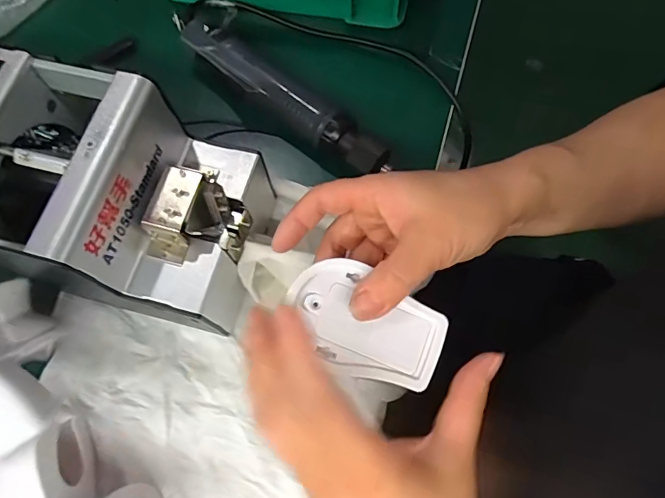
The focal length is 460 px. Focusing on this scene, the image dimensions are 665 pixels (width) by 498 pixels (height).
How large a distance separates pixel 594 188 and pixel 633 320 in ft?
0.50

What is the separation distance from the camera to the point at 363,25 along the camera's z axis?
0.46 metres

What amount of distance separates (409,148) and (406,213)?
0.22 metres

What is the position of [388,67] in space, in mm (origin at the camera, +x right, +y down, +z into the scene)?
(54, -176, 446)

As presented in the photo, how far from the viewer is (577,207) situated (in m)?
0.30

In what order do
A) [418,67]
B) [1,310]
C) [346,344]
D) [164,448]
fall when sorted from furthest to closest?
[418,67] > [164,448] > [1,310] > [346,344]

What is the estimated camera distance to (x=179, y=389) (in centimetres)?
35.6

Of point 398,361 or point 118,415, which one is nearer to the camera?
point 398,361

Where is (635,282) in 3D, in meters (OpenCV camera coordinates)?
(0.251, 0.028, 0.379)

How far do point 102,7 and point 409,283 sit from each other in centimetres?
47.1

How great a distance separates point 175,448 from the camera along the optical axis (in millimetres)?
344

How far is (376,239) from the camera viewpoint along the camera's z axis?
0.30 meters

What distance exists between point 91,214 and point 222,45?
23.5cm

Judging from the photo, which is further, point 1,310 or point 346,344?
point 1,310

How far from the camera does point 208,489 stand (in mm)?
332

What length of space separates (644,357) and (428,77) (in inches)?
11.93

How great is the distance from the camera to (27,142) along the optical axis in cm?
32.0

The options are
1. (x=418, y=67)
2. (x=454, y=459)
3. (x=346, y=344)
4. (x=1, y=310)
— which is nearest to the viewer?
(x=454, y=459)

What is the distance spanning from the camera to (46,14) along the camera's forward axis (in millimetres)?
489

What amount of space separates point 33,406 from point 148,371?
0.299 ft

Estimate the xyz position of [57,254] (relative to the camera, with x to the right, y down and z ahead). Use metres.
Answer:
(-0.148, 0.003, 0.249)

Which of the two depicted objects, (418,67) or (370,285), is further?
(418,67)

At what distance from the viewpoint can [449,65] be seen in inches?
17.45
